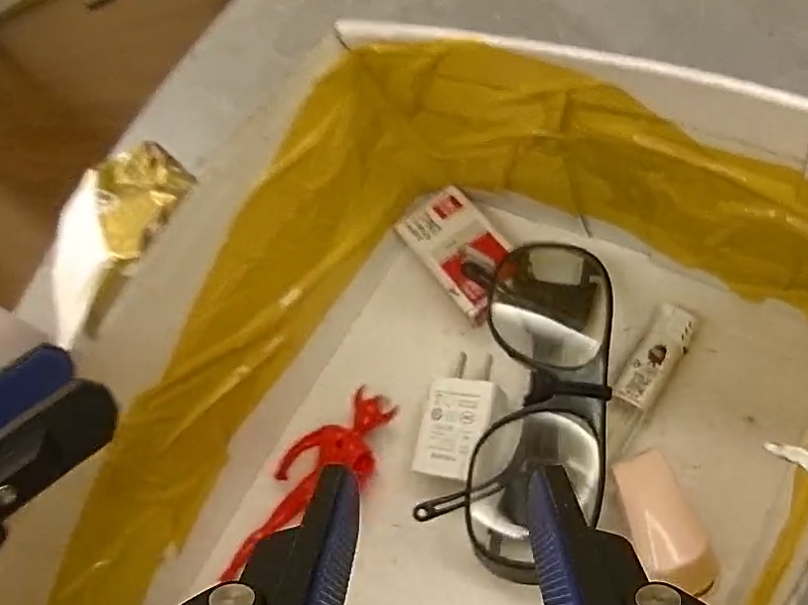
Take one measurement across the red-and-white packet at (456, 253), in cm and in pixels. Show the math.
Real size ≈ 3.8 cm
Edges: (432, 276), (491, 222)
Size in the image = √((491 − 432)² + (276 − 222)²) = 80 px
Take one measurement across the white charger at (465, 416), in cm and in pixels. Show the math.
Real size ≈ 2.9 cm
Edges: (425, 405), (491, 424)
Size in the image = √((491 − 425)² + (424 − 405)²) = 69 px
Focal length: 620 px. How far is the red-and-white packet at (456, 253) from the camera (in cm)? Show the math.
Depth = focal length × real size / size in the image = 620 × 3.8 / 80 = 29.4 cm
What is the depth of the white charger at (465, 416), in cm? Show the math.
Depth = focal length × real size / size in the image = 620 × 2.9 / 69 = 26.1 cm
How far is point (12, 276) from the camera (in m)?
1.47
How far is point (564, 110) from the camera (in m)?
0.20
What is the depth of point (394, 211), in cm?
30.8
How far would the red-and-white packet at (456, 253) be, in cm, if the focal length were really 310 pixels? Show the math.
Depth = focal length × real size / size in the image = 310 × 3.8 / 80 = 14.7 cm
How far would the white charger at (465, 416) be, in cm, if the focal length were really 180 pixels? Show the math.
Depth = focal length × real size / size in the image = 180 × 2.9 / 69 = 7.6 cm
